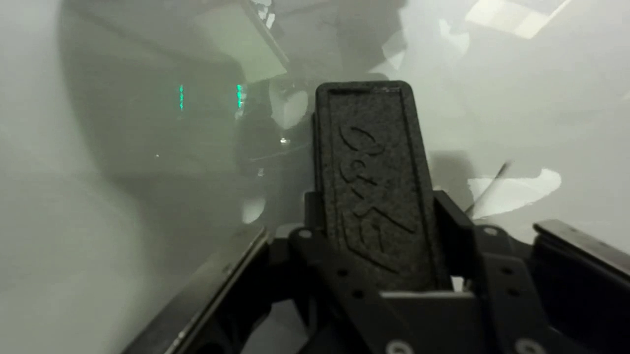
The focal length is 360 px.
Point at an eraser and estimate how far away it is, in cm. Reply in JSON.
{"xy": [372, 181], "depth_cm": 15.6}
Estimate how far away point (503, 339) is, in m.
0.071
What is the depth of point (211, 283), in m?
0.096
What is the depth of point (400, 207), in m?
0.151
